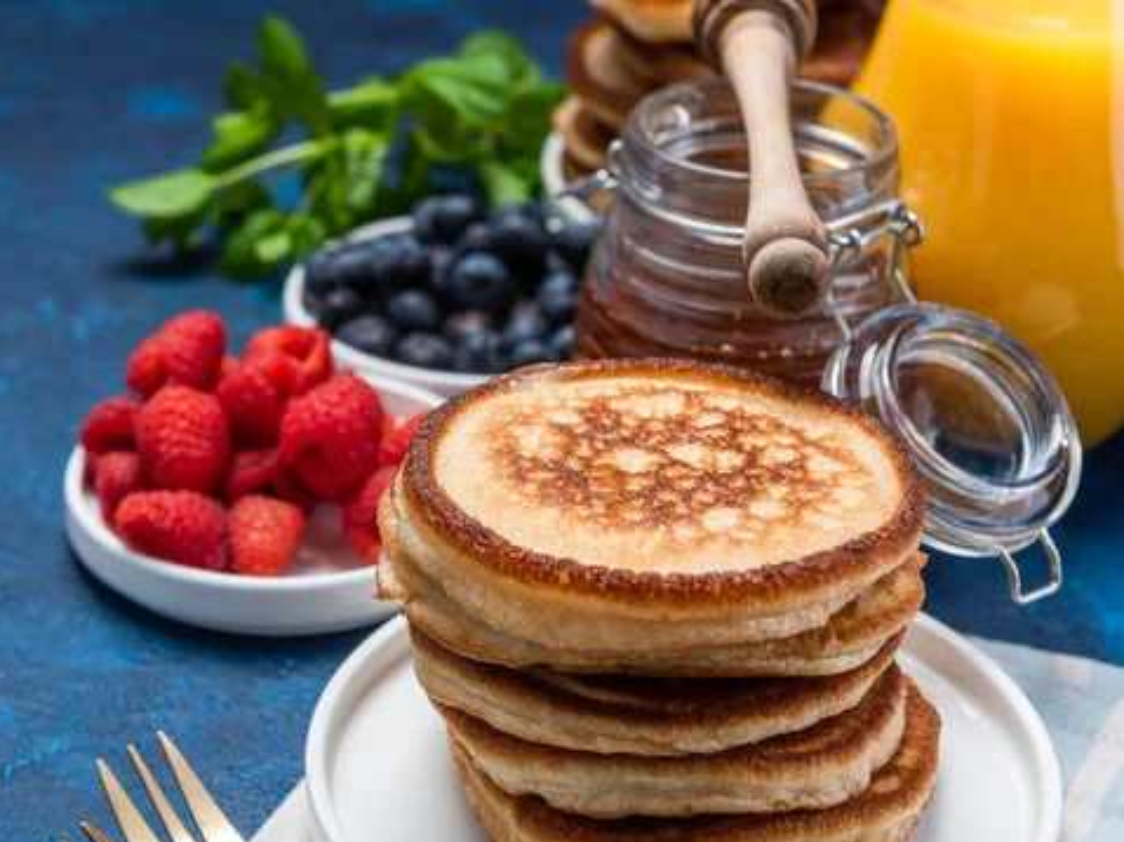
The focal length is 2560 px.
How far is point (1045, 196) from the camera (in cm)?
64.4
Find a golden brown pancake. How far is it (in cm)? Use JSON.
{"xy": [711, 662], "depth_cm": 50.8}
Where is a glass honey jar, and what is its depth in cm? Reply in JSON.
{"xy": [850, 330], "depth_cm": 62.3}
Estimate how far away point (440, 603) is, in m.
0.524
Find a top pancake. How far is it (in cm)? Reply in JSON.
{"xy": [664, 488], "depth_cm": 53.4}
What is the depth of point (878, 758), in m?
0.533
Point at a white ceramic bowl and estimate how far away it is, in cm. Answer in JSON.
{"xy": [233, 593], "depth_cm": 62.3}
